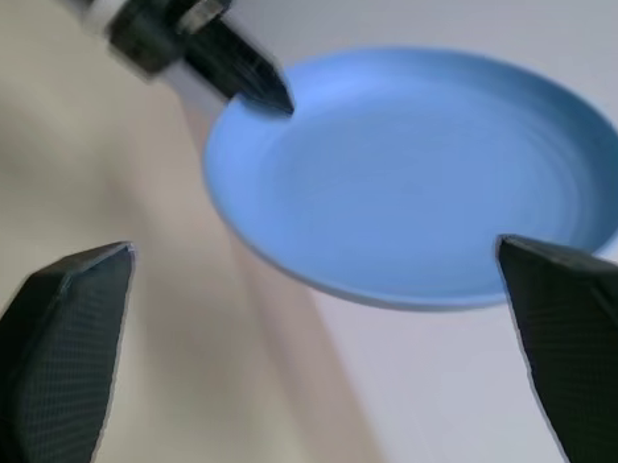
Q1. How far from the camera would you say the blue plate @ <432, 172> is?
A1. It's about 0.252 m away.

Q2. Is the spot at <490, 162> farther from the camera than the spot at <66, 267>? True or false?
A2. true

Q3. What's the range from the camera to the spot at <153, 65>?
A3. It's about 0.253 m away.

